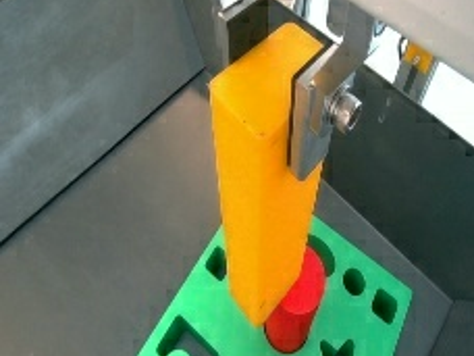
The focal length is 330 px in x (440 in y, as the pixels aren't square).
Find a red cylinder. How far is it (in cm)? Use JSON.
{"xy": [290, 325], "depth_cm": 29.0}
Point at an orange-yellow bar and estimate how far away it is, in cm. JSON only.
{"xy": [267, 213], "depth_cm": 16.3}
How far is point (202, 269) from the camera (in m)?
0.39
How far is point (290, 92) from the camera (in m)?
0.13
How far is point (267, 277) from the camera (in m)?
0.21
